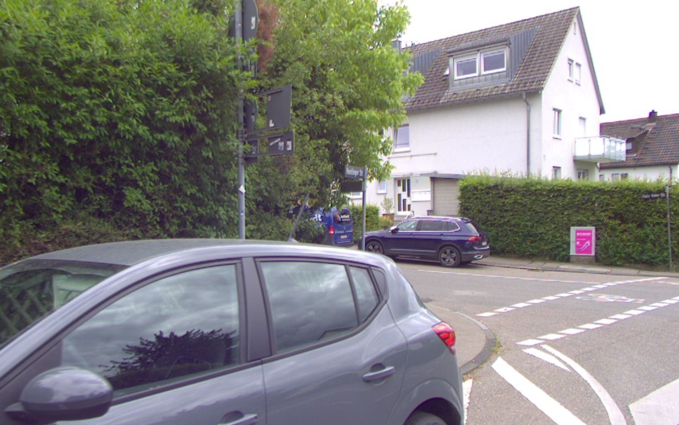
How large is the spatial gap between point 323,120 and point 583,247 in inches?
589

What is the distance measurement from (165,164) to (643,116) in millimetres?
59818

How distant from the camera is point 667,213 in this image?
22317 mm

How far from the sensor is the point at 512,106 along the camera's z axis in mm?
29808

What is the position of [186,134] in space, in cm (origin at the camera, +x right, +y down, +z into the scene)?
(-168, -83, 627)

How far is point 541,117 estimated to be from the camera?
29.1 meters

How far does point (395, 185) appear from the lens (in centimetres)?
3355

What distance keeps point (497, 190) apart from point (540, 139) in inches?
263

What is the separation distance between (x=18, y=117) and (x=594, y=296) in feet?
42.3

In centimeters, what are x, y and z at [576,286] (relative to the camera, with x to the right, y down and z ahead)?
(584, 182, 1571)

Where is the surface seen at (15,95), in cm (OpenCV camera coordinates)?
(-294, -103, 498)

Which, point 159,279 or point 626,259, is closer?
point 159,279

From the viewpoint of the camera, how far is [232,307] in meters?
3.80

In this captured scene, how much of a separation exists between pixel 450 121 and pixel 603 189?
10.7 m

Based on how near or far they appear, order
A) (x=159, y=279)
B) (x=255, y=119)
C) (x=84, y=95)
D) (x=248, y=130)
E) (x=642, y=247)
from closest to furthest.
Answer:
(x=159, y=279), (x=84, y=95), (x=248, y=130), (x=255, y=119), (x=642, y=247)

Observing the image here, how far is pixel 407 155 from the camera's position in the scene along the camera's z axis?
108 ft

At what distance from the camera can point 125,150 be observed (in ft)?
18.3

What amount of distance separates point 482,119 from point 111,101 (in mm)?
26907

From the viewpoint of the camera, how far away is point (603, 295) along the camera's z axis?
1422cm

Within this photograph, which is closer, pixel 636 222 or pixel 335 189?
pixel 335 189

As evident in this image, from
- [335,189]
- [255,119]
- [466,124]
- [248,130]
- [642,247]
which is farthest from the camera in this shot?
[466,124]

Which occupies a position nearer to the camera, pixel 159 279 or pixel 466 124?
pixel 159 279

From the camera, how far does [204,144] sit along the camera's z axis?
21.1ft
